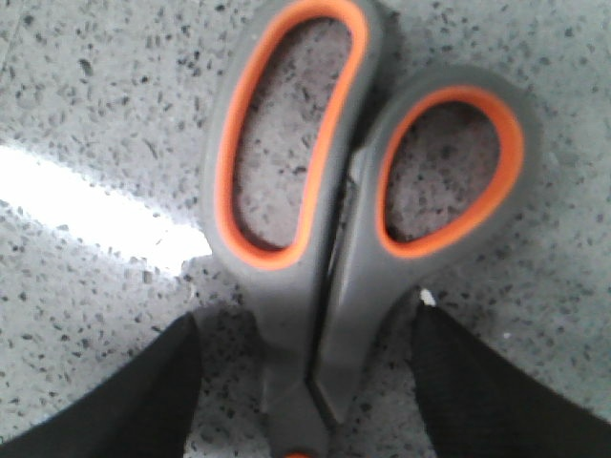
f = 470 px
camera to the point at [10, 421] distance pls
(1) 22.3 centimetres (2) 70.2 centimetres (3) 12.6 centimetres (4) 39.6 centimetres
3
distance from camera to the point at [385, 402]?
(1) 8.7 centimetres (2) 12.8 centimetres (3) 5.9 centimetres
2
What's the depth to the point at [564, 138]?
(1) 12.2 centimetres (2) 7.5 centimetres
1
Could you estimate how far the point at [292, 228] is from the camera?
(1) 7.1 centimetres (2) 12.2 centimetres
2
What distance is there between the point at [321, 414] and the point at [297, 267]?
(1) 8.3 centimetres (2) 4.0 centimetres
2
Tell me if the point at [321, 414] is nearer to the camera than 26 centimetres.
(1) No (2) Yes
2
